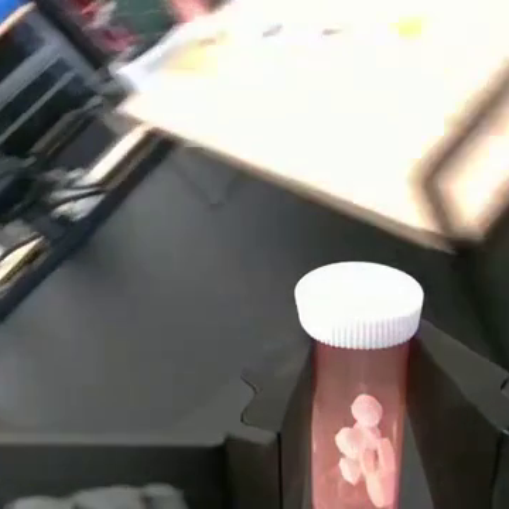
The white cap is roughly 0.026 m across.
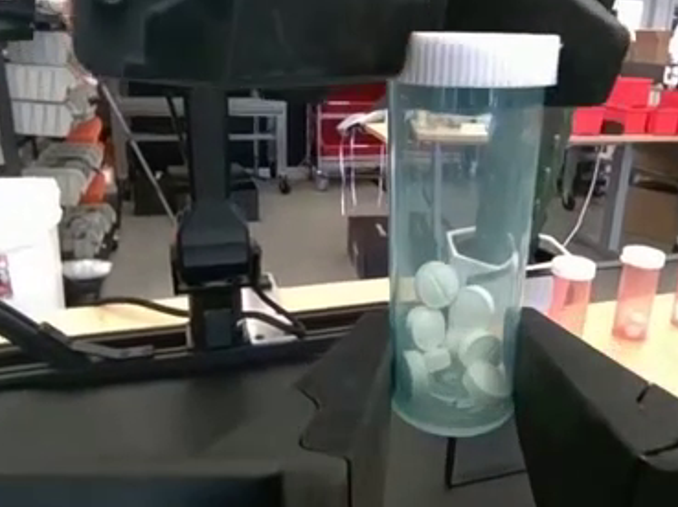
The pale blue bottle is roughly 0.022 m across.
